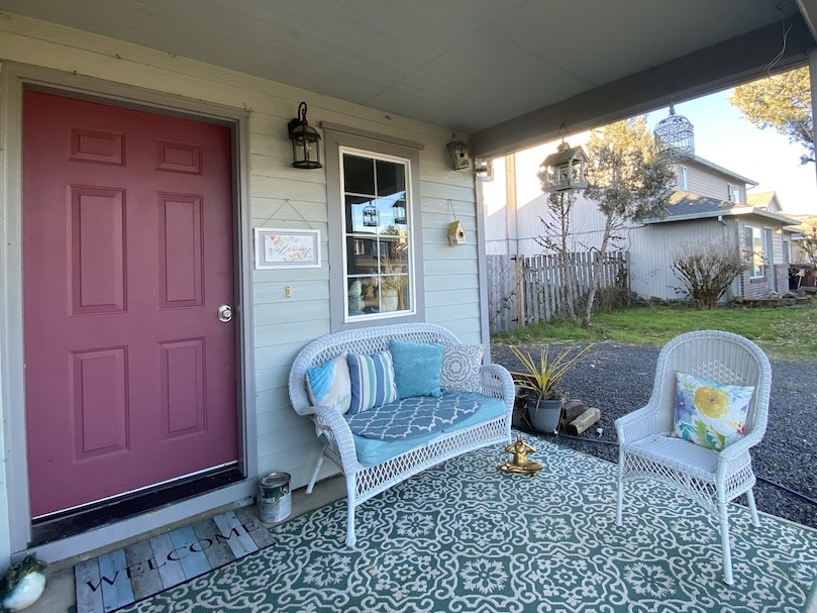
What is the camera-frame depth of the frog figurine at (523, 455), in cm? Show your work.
Edges: (498, 467), (543, 467)
Actual size parallel to the image plane ≈ 28.9 cm
Size in pixels = 543 − 498 = 45 px
Focal length ≈ 430 px
Distance from the camera = focal length × actual size / size in pixels = 430 × 28.9 / 45 = 276.2 cm
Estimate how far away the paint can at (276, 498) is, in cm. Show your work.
Edges: (272, 472), (275, 524)
Actual size parallel to the image plane ≈ 28.0 cm
Size in pixels = √((275 − 272)² + (524 − 472)²) = 52 px
Distance from the camera = focal length × actual size / size in pixels = 430 × 28.0 / 52 = 231.5 cm
